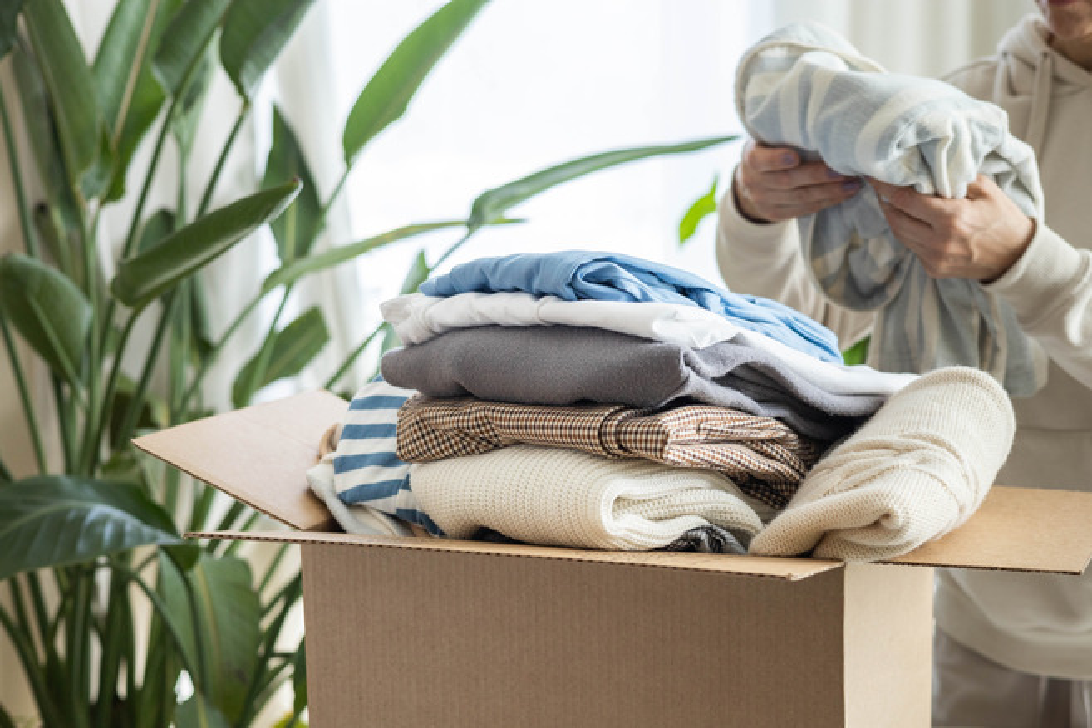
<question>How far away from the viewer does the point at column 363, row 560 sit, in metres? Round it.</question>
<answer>1.3</answer>
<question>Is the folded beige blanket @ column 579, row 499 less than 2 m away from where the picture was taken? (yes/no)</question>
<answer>Yes.</answer>
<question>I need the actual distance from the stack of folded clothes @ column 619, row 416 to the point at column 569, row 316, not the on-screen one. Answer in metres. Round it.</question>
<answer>0.1</answer>
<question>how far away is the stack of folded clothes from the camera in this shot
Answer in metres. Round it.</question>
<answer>1.3</answer>
